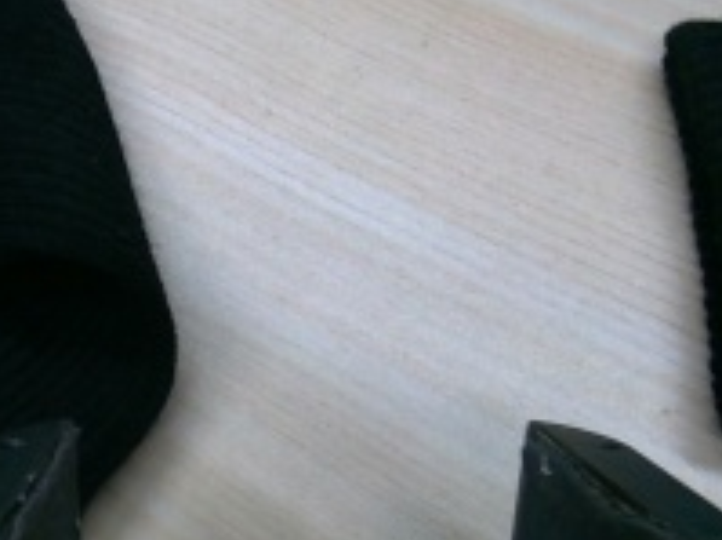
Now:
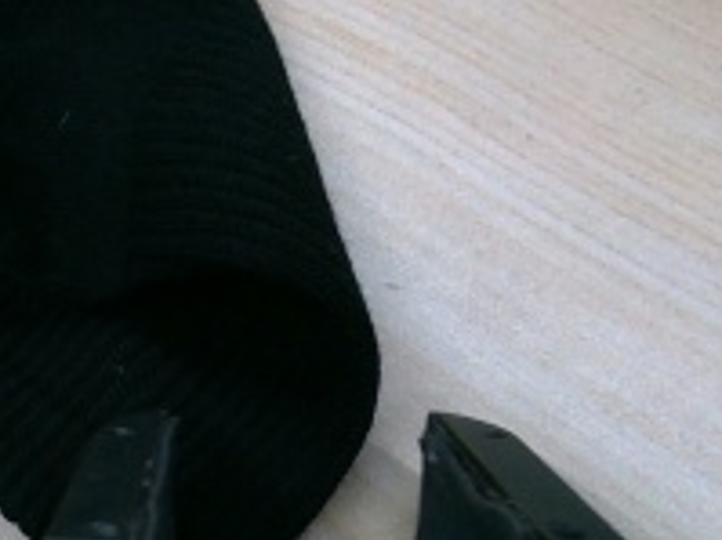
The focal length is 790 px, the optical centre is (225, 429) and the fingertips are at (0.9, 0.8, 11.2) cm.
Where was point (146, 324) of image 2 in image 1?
out of view
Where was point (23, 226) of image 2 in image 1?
out of view
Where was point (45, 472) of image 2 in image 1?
out of view
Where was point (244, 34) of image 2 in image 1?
[59, 57]
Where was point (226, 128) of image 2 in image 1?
[37, 137]
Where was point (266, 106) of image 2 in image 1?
[73, 117]
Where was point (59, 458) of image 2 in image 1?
out of view
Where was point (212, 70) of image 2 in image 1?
[29, 89]
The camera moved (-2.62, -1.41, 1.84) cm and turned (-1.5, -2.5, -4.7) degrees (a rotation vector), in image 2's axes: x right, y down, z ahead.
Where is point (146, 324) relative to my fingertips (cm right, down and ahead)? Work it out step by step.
Match in image 1: out of view, so can't triangulate
Depth by eye ≈ 10.6 cm
Right of the camera = (x - centre x) · depth / focal length = (146 - 225) · 10.6 / 790 = -1.1 cm
Down from the camera = (y - centre y) · depth / focal length = (324 - 429) · 10.6 / 790 = -1.4 cm
Offset = (right, down, depth) - fingertips = (-1.1, -1.4, 10.6) - (0.9, 0.8, 11.2) = (-2.0, -2.2, -0.6) cm
If I closed now, would that point be between the fingertips? no
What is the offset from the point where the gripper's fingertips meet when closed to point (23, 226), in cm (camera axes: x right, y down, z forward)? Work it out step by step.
Match in image 1: out of view, so can't triangulate
Depth by eye ≈ 11.6 cm
Right of the camera = (x - centre x) · depth / focal length = (23 - 225) · 11.6 / 790 = -3.0 cm
Down from the camera = (y - centre y) · depth / focal length = (226 - 429) · 11.6 / 790 = -3.0 cm
Offset = (right, down, depth) - fingertips = (-3.0, -3.0, 11.6) - (0.9, 0.8, 11.2) = (-3.9, -3.8, 0.4) cm
If I closed now, would that point be between the fingertips? no
